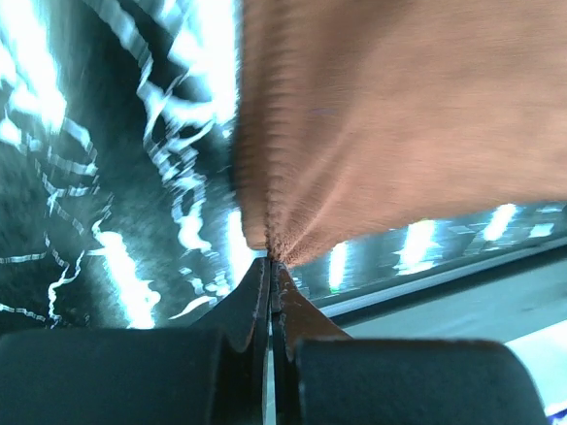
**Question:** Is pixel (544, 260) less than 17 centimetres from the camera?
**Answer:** No

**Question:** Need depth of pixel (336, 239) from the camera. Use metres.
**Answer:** 0.201 metres, roughly.

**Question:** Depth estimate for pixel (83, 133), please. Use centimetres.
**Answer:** Pixel (83, 133) sits about 12.5 centimetres away.

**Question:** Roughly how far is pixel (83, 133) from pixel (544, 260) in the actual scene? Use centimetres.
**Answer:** 34.0 centimetres or so.

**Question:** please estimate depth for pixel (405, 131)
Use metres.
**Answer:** It's 0.171 metres away.

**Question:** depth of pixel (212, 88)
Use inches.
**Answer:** It's about 5.2 inches away.

